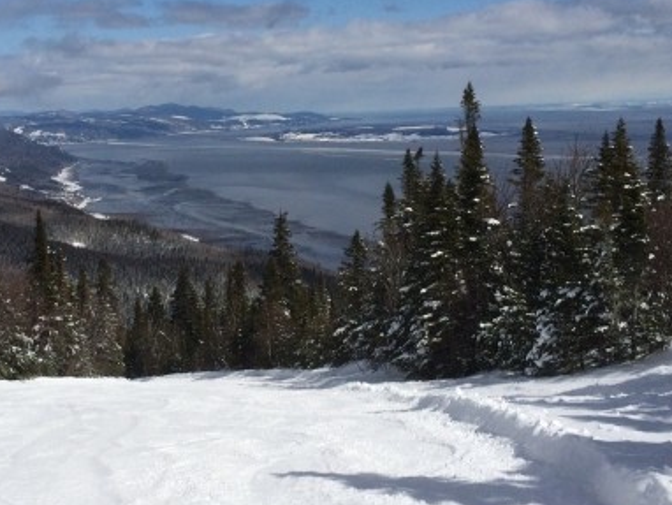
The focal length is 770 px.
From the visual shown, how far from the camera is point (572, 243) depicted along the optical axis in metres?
25.5

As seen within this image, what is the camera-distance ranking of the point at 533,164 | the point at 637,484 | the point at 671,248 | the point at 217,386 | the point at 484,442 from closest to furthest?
1. the point at 637,484
2. the point at 484,442
3. the point at 217,386
4. the point at 671,248
5. the point at 533,164

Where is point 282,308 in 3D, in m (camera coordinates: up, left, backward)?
(-3.97, 3.87, -54.26)

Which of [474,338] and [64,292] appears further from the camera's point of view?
[64,292]

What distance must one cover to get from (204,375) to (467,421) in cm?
3150

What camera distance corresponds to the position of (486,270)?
2965 centimetres

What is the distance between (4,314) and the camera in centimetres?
3700

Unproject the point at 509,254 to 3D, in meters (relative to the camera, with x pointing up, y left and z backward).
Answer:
(-0.05, -6.49, -30.36)

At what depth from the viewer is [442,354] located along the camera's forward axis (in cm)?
3035

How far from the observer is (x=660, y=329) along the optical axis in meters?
25.3

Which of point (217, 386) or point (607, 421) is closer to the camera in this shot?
point (607, 421)

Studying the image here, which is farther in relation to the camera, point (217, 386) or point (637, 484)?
point (217, 386)

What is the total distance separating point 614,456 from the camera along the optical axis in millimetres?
8472

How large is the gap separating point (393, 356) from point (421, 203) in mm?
6896

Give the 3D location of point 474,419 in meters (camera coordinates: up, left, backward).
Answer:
(-2.54, -2.06, -12.14)

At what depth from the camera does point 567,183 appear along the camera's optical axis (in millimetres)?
26456

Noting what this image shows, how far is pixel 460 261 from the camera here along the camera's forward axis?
29638 millimetres

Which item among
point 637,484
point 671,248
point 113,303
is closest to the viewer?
point 637,484

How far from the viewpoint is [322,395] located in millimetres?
19851

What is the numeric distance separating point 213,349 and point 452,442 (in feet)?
183

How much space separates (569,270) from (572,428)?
15.4 m

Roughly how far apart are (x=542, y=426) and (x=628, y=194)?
18.1 m

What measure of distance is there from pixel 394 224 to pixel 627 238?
18681 millimetres
